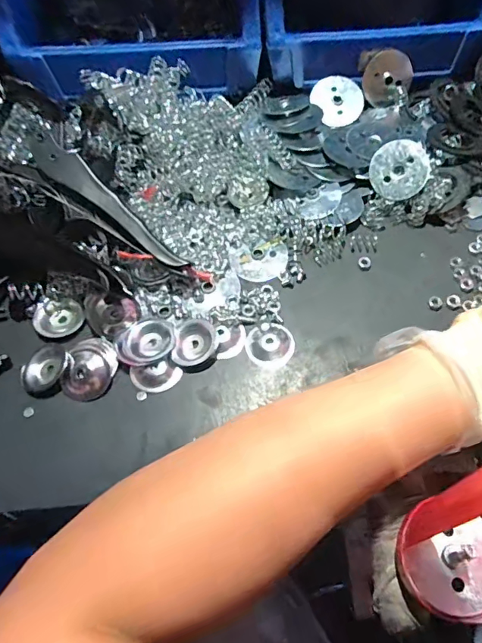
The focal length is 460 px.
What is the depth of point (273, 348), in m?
0.317
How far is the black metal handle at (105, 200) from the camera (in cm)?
31.6
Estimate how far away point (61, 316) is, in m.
0.322
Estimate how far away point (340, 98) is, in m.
0.407
